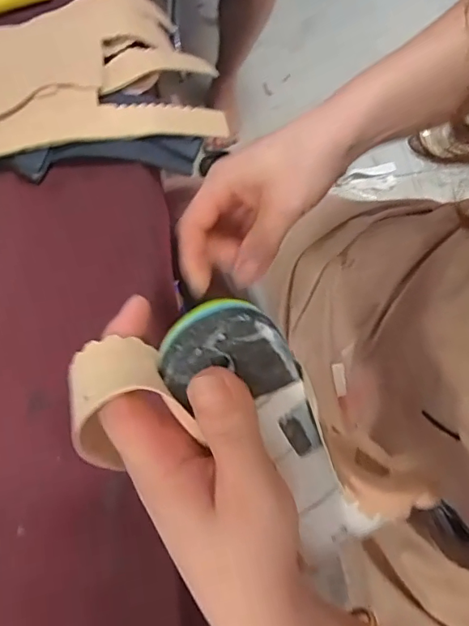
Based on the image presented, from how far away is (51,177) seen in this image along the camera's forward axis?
0.438m

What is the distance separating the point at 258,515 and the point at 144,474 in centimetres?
4.6

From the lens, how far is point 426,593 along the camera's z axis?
0.399m

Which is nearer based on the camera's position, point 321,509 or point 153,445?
point 153,445

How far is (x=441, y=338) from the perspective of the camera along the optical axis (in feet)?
1.206

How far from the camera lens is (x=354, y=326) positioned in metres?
0.471

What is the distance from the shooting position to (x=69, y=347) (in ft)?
1.367

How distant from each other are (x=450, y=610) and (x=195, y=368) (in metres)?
0.328

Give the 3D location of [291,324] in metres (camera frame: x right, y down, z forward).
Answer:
(0.055, 0.011, 0.507)

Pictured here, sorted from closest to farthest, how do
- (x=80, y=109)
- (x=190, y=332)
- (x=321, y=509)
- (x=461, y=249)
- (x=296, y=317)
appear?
(x=190, y=332), (x=321, y=509), (x=461, y=249), (x=80, y=109), (x=296, y=317)

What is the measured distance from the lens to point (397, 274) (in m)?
0.454

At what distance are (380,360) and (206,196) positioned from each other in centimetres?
21.3

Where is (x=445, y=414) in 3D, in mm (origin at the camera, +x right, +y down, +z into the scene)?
(144, 69, 362)

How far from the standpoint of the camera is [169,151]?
1.508 ft

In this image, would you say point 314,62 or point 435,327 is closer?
point 435,327

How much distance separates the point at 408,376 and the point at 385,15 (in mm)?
1356

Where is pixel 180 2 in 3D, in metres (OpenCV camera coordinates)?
(-0.156, -0.879, 1.345)

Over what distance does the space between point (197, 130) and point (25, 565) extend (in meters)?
0.386

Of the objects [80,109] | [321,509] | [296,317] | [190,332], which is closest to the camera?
[190,332]

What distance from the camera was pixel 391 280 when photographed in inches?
17.90

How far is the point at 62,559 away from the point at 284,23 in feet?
4.459

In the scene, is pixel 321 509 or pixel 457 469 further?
pixel 457 469

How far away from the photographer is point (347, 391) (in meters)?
0.474
